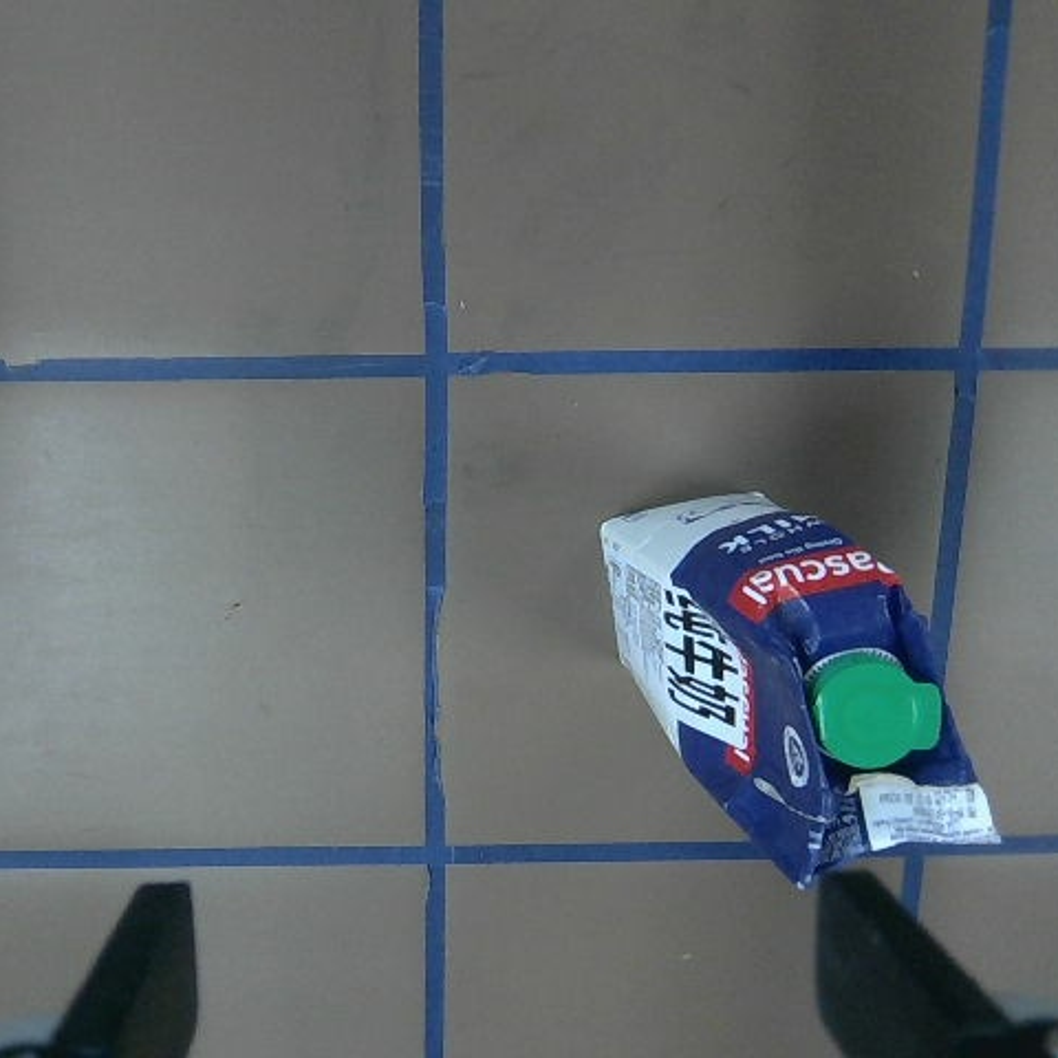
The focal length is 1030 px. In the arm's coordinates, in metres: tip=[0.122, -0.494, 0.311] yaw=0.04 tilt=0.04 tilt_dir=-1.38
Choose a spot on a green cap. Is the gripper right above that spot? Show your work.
Green cap: pixel (871, 710)
Where the gripper would land: (446, 551)
Gap right in the picture ≈ 0.114 m
Gap up in the picture ≈ -0.015 m
Picture right, in the arm's axes = (cos(yaw), sin(yaw)) = (cos(0.04), sin(0.04)) = (0.999, 0.040)
Picture up, in the arm's axes = (-sin(yaw), cos(yaw)) = (-0.040, 0.999)
Move = gap right × picture right + gap up × picture up = 0.114 × (0.999, 0.040) + (-0.015) × (-0.040, 0.999) = (0.114, -0.010) m
Goal = tip + move = (0.122, -0.494) + (0.114, -0.010) = (0.236, -0.504) m
Distance to move = √(0.114² + (-0.010)²) = 0.114 m
Lined up (within 0.02 m)? 0.114 ≥ 0.02, so no
